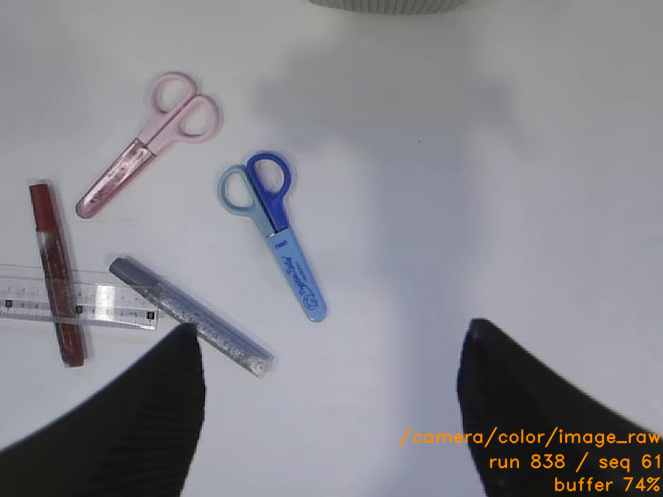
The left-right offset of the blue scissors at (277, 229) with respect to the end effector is 3.2 centimeters to the left.
